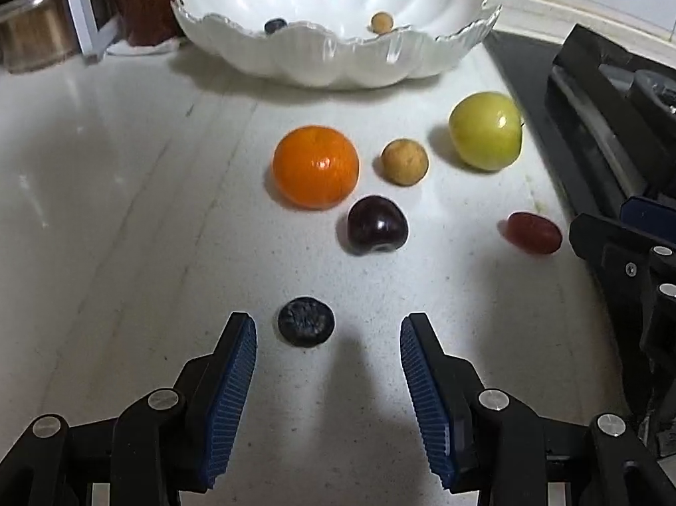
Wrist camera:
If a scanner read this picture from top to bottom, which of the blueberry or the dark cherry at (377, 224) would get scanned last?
the blueberry

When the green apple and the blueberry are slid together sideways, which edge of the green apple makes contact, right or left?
left

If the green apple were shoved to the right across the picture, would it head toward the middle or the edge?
the edge

